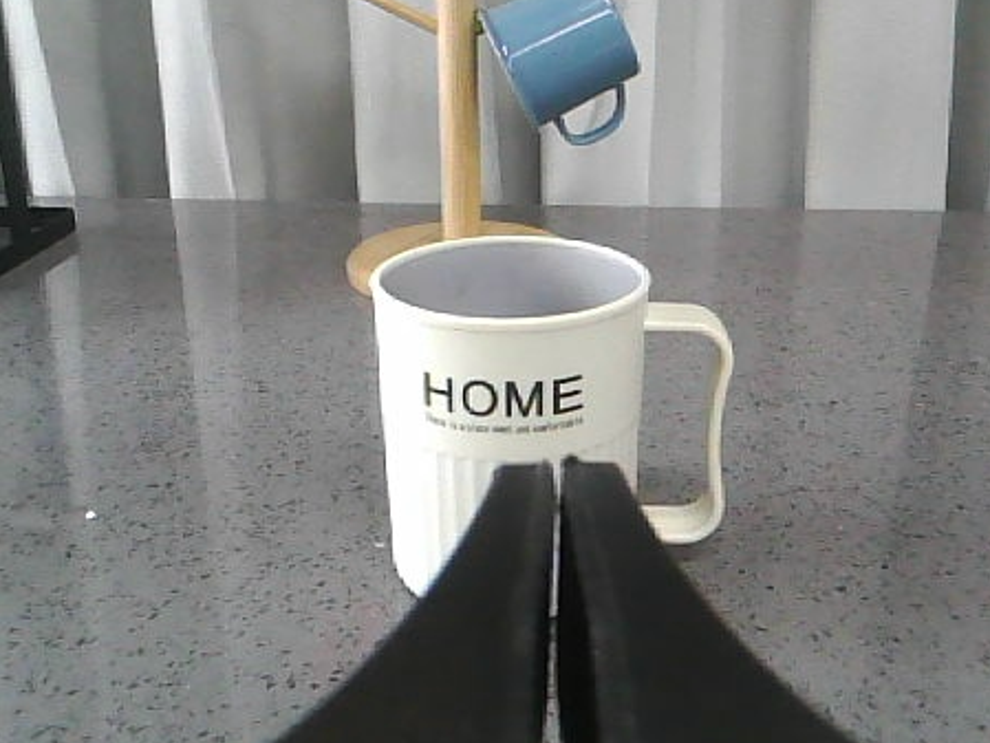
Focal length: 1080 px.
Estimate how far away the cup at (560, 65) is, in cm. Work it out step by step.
True size ≈ 6.8 cm
Edge pixels: (513, 89), (628, 32)
Apparent size = √((628 - 513)² + (89 - 32)²) = 128 px
Depth = focal length · true size / apparent size = 1080 · 6.8 / 128 = 57.4 cm
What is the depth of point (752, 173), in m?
0.77
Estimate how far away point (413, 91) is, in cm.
74.3
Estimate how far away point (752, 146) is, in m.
0.76
